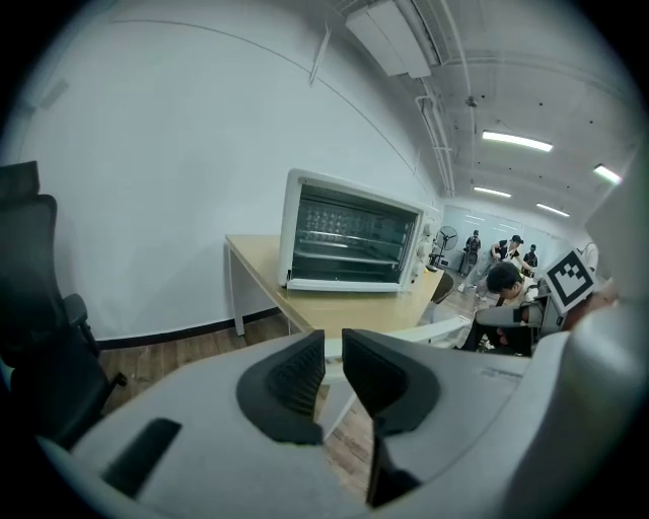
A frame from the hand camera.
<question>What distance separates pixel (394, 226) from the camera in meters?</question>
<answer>The camera is separated from pixel (394, 226) by 0.46 m.</answer>
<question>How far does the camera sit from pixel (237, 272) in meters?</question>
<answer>The image puts pixel (237, 272) at a depth of 0.96 m.</answer>
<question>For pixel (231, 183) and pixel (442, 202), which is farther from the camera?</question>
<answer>Of pixel (231, 183) and pixel (442, 202), the one with the larger depth is pixel (442, 202).</answer>
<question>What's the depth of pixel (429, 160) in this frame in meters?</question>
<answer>The distance between the lens and pixel (429, 160) is 3.03 m.</answer>
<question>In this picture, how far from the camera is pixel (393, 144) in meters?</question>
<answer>The depth at pixel (393, 144) is 1.83 m.</answer>
